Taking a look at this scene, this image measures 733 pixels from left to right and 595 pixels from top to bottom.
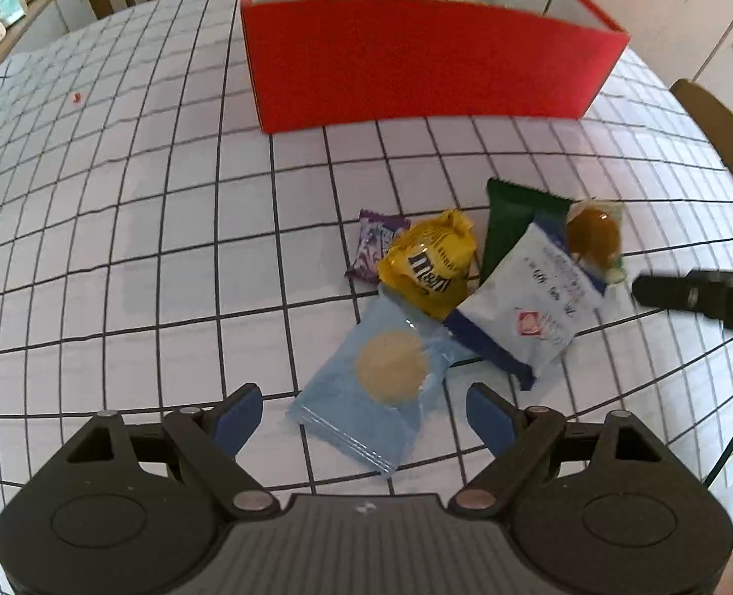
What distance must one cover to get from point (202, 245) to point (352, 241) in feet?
0.300

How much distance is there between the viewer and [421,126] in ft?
0.848

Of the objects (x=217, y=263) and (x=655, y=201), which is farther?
(x=655, y=201)

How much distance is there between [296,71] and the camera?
0.196 m

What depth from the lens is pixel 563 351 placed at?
205mm

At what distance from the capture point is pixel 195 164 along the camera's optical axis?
0.234m

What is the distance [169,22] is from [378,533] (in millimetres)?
501

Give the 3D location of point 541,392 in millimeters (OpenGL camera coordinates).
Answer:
(100, -54, -196)

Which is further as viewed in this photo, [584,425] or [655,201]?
[655,201]

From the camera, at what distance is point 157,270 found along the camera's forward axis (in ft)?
0.672

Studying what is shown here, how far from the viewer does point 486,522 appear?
53 mm

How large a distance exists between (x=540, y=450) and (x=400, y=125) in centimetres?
24.5

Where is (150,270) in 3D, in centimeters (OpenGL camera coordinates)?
(-13.2, 1.7, -20.5)

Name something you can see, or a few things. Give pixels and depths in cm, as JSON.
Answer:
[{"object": "yellow candy bag", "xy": [430, 265], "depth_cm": 18.3}, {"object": "pale blue cookie packet", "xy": [374, 390], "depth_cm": 18.6}, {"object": "white-and-blue pouch", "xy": [531, 299], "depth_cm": 17.5}, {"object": "green packet", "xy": [509, 215], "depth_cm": 18.9}, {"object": "red box", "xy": [420, 63], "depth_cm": 20.7}, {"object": "gridded desk", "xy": [116, 244], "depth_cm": 20.9}]

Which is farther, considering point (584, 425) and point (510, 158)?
point (510, 158)

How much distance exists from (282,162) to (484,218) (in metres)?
0.138

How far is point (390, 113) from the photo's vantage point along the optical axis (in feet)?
0.824

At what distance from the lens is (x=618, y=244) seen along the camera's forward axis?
211mm
